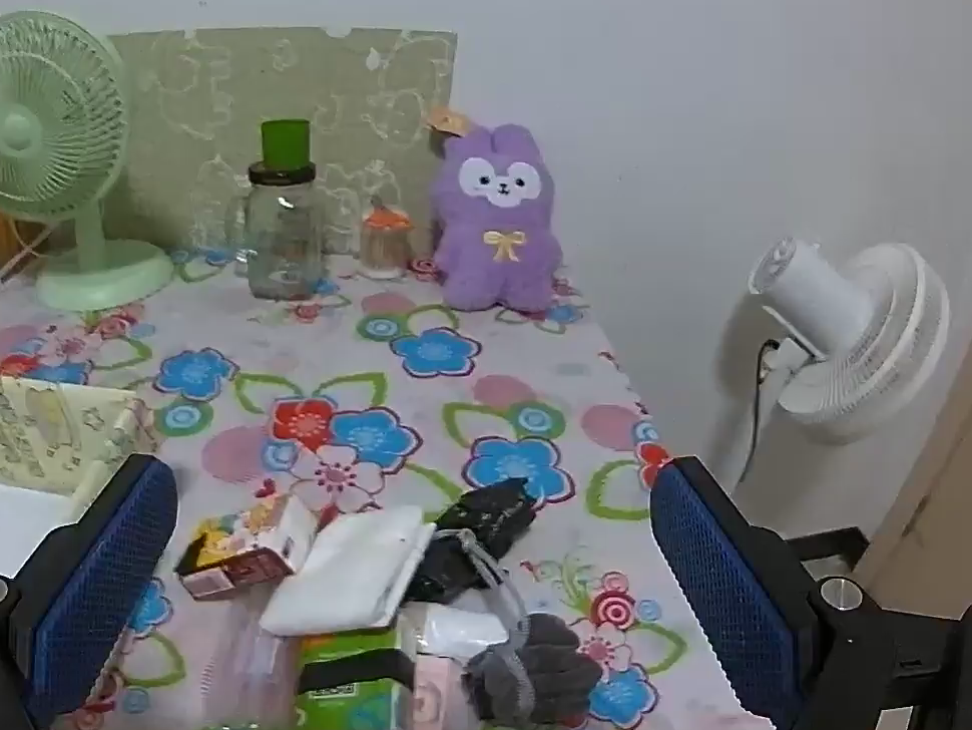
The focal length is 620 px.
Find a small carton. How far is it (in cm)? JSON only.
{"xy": [264, 542], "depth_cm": 28.6}
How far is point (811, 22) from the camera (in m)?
0.655
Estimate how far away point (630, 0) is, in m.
0.657
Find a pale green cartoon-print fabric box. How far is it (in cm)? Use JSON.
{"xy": [57, 438], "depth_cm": 32.7}
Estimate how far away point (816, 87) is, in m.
0.693
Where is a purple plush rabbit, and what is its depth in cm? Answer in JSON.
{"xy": [492, 190], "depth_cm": 65.5}
